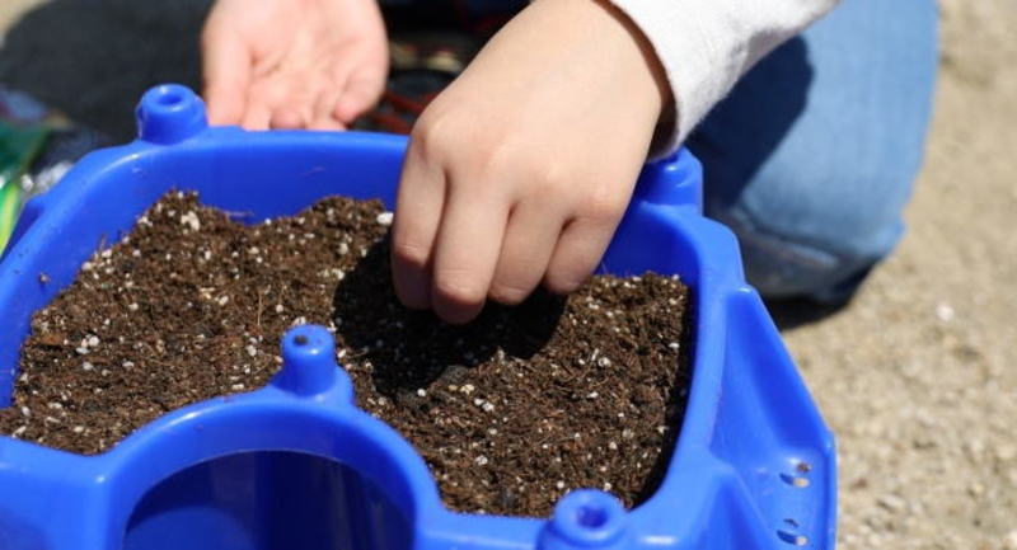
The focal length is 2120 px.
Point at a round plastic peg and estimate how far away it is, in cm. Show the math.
Pixel: (308, 361)
Edge pixels: (300, 394), (314, 325)
Span in the image = sqrt((314 - 300)^2 + (394 - 325)^2) = 70 px
Real span: about 2.2 cm
Depth = focal length * real span / span in the image = 2120 * 2.2 / 70 = 66.6 cm
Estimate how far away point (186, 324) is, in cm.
74.5
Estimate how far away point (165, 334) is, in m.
0.740
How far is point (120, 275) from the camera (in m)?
0.761
